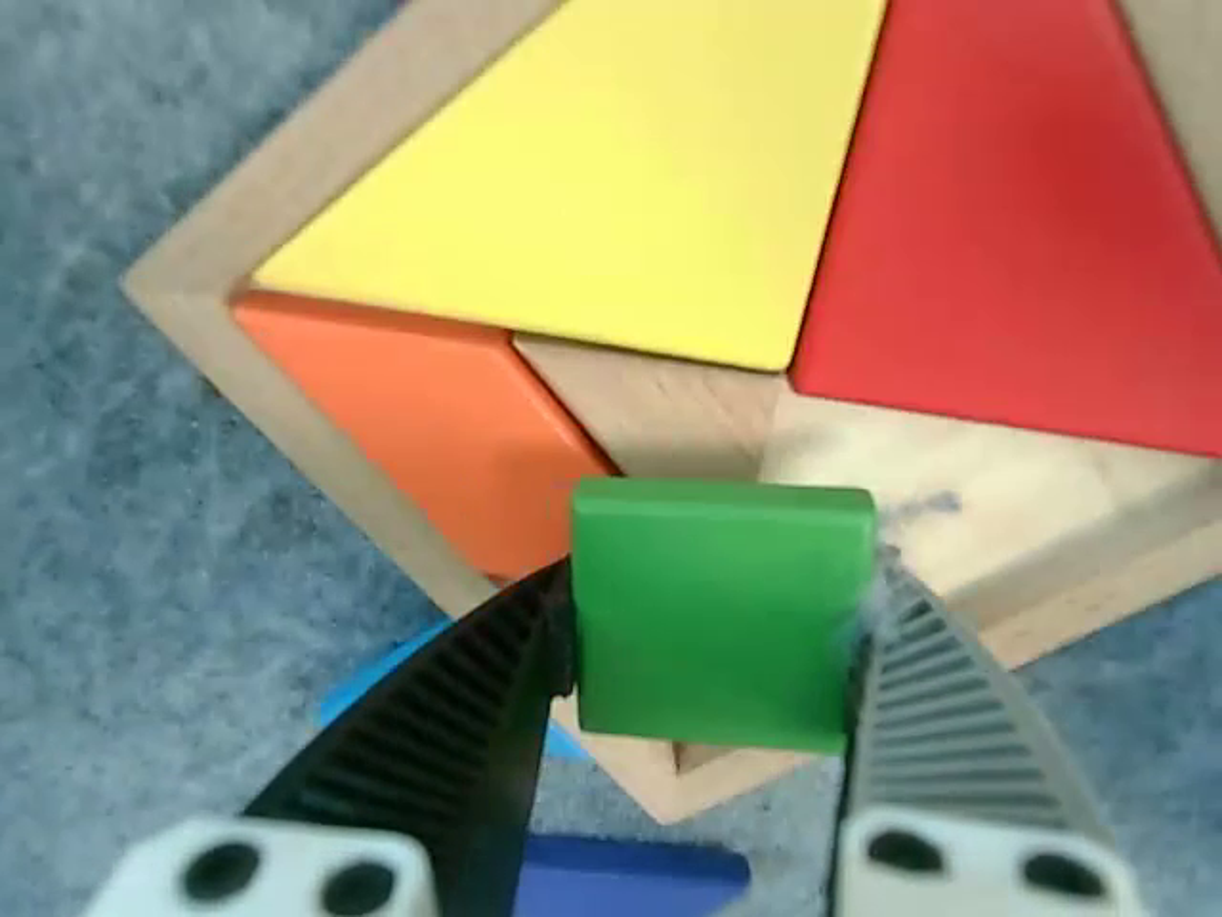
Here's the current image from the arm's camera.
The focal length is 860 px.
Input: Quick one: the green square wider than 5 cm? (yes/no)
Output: No
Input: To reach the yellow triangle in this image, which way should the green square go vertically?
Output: Up
